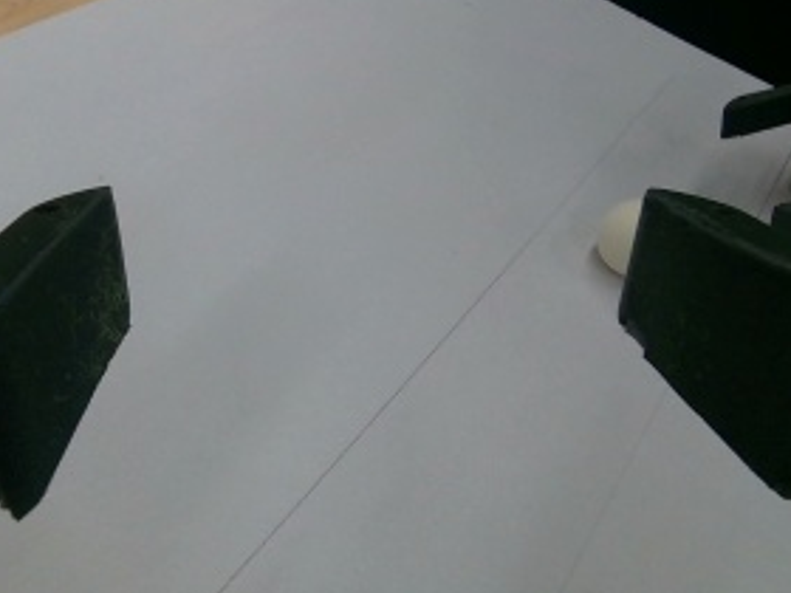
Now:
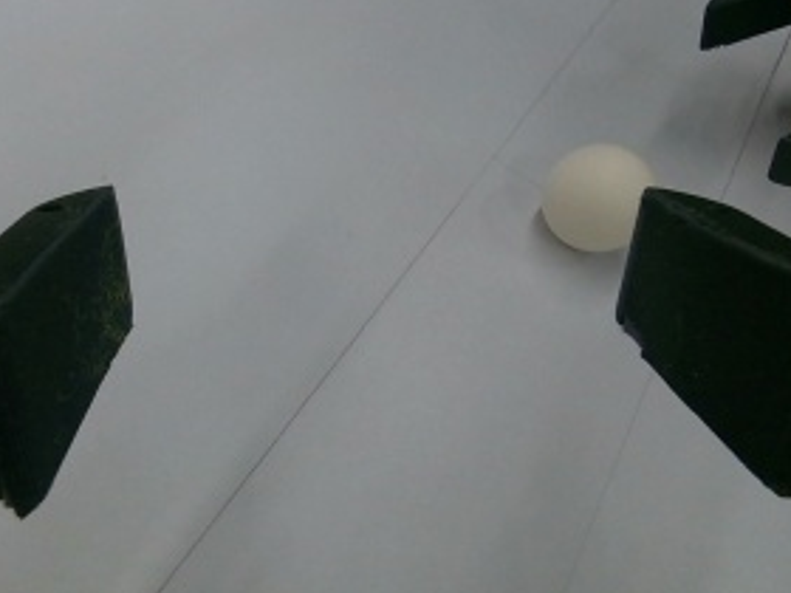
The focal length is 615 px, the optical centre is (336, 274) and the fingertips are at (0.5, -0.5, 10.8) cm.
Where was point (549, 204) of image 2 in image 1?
[603, 242]
